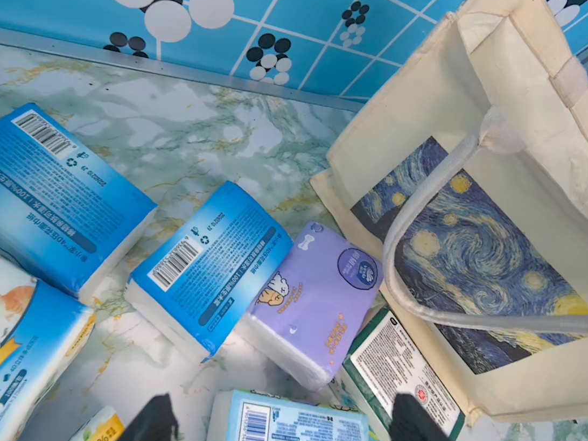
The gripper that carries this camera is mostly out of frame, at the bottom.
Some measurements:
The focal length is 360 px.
(1) Left or right: which way must the jaws travel to line up with the pale blue pack @ x=19, y=180?
A. left
B. right
Solution: A
(2) How far does the TCP still need to travel forward to reach the level of the pale blue pack @ x=19, y=180?
A. 31 cm
B. 19 cm
Solution: B
